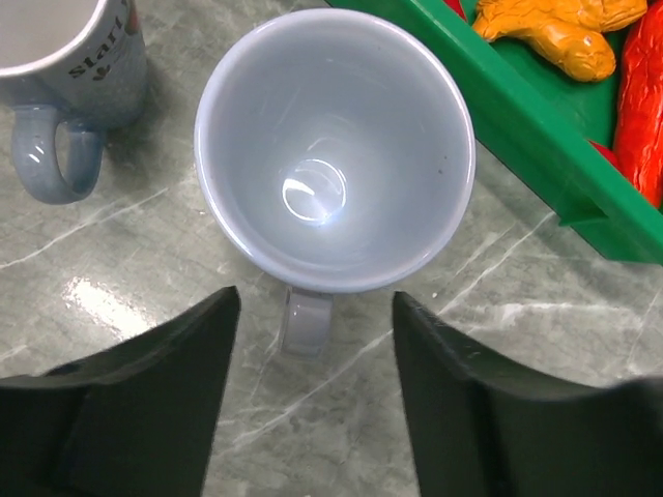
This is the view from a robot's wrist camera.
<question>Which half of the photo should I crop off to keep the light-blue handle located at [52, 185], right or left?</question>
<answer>right</answer>
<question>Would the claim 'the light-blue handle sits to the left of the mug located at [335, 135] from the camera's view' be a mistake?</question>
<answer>no</answer>
